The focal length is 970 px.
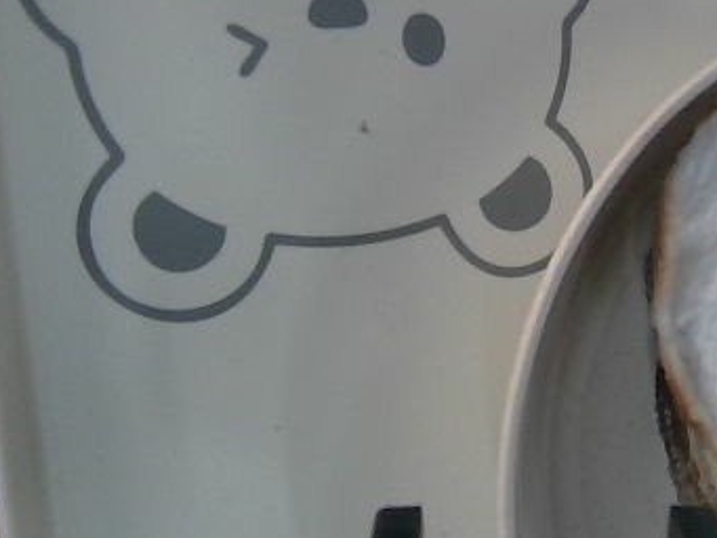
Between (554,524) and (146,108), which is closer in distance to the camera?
(146,108)

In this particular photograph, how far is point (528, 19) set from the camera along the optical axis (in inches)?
7.71

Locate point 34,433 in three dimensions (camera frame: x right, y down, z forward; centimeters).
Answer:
(-5.9, 3.0, 18.7)

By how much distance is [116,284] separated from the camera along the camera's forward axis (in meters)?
0.187

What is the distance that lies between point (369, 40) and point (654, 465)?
4.38 inches

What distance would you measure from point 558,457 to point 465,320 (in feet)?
0.118

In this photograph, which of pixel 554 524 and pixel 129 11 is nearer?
pixel 129 11

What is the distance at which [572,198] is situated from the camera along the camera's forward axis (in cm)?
20.2

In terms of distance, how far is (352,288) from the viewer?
0.195 m

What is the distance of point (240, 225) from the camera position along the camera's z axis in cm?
19.0

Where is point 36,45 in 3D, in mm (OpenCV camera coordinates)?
(-58, -41, 181)

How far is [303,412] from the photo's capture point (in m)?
0.196

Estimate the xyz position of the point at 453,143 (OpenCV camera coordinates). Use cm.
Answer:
(1.9, -2.5, 19.5)

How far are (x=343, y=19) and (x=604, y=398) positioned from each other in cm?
9.7

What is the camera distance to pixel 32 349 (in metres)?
0.186

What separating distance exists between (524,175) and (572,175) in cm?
1.1

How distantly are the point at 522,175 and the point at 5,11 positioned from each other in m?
0.102

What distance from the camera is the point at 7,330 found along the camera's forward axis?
18.4cm

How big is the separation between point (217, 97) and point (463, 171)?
0.165ft

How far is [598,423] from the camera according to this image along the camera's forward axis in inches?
8.20
